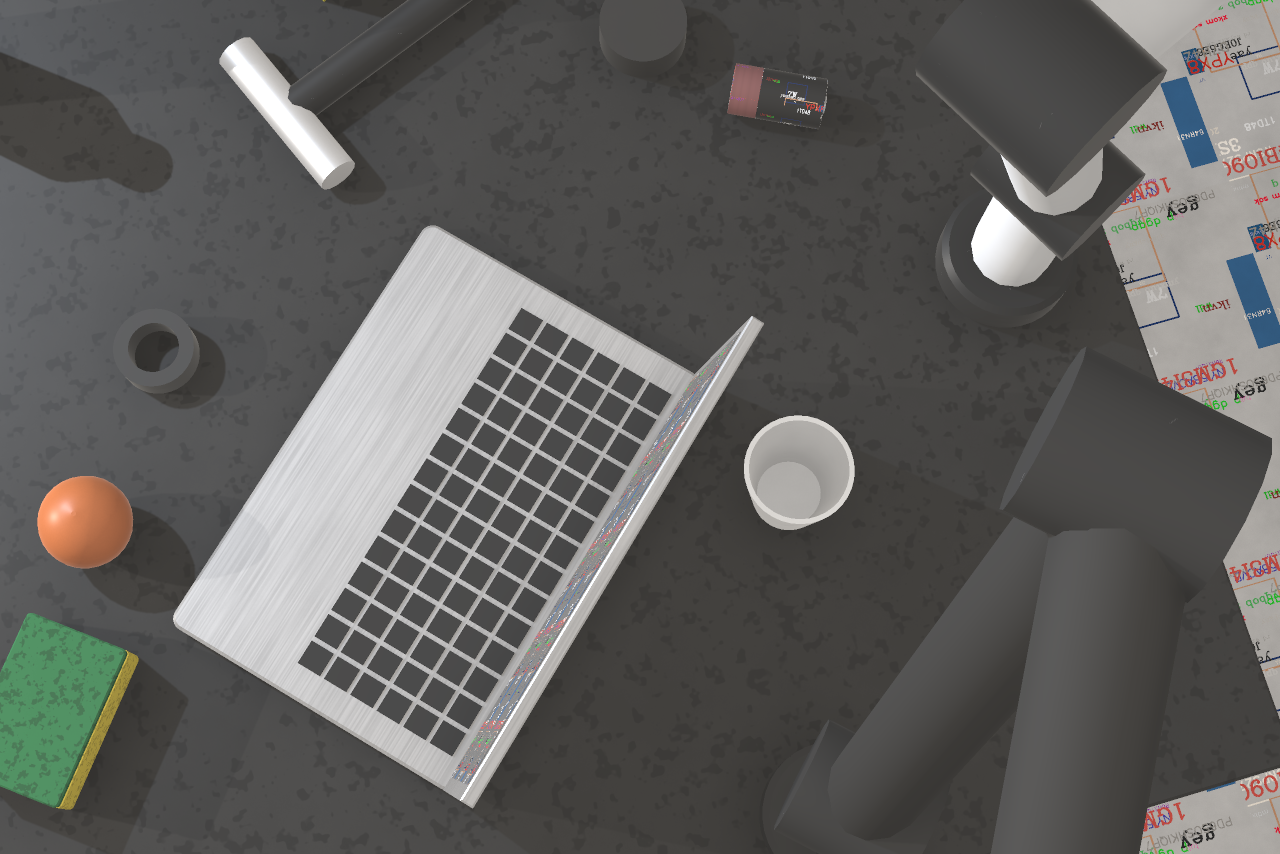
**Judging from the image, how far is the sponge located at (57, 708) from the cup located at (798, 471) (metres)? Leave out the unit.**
0.47

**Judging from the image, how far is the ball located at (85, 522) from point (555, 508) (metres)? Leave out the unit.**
0.28

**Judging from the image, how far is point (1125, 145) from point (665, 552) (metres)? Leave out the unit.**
1.19

